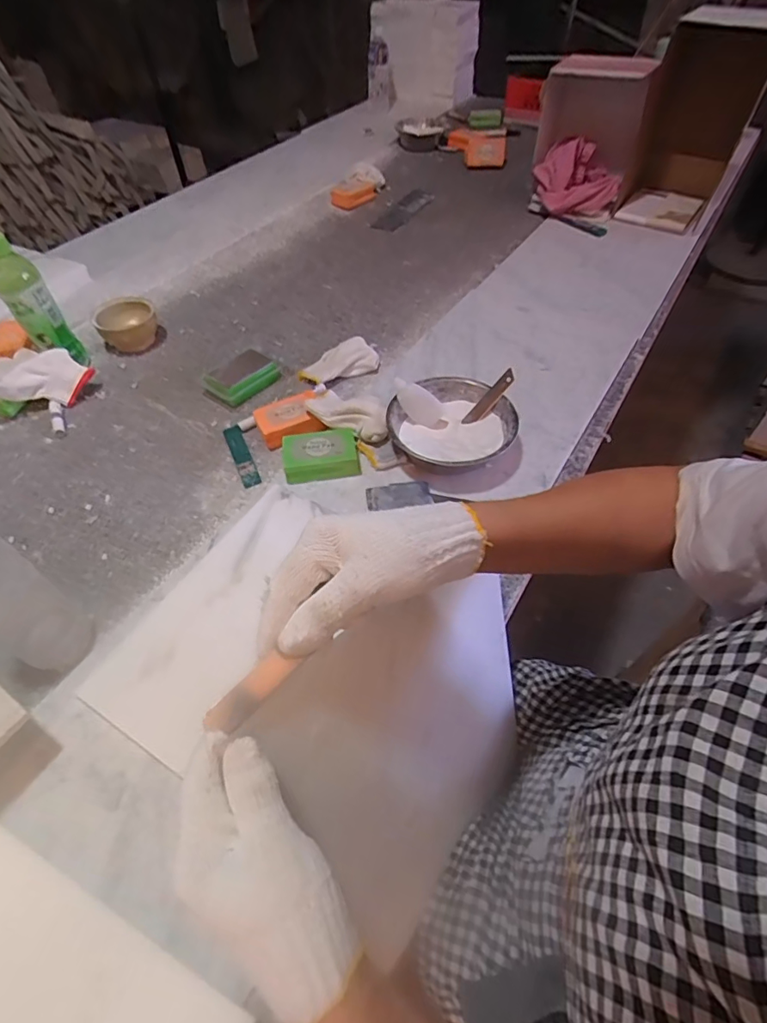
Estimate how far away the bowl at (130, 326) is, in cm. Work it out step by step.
Edge pixels: (94, 325), (158, 325)
True size across the line of sight: about 10.9 cm
Size in pixels = 158 - 94 = 64 px
Focal length: about 510 px
Depth = focal length * true size / size in pixels = 510 * 10.9 / 64 = 86.9 cm
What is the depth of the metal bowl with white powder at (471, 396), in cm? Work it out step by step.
Edge pixels: (386, 422), (519, 422)
True size across the line of sight: about 17.4 cm
Size in pixels = 519 - 386 = 133 px
Depth = focal length * true size / size in pixels = 510 * 17.4 / 133 = 66.7 cm
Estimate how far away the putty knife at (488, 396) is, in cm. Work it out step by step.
Edge pixels: (511, 369), (463, 424)
True size across the line of sight: about 9.8 cm
Size in pixels = sqrt((511 - 463)^2 + (424 - 369)^2) = 73 px
Depth = focal length * true size / size in pixels = 510 * 9.8 / 73 = 68.5 cm
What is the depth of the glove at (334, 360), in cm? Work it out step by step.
Edge pixels: (298, 374), (378, 354)
True size across the line of sight: about 12.8 cm
Size in pixels = sqrt((378 - 298)^2 + (374 - 354)^2) = 82 px
Depth = focal length * true size / size in pixels = 510 * 12.8 / 82 = 79.6 cm
